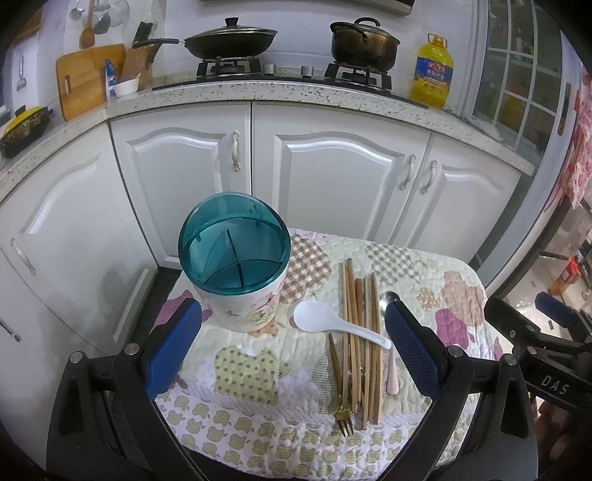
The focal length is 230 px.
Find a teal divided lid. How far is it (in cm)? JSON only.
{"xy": [234, 244], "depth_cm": 28.1}
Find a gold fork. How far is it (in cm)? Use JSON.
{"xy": [339, 389], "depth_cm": 23.4}
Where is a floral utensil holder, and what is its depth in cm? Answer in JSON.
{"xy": [244, 307], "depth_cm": 22.1}
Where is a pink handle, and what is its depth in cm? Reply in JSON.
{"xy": [392, 381], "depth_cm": 23.8}
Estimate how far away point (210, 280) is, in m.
0.22
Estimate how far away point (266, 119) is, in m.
0.47
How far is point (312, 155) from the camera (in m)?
0.53
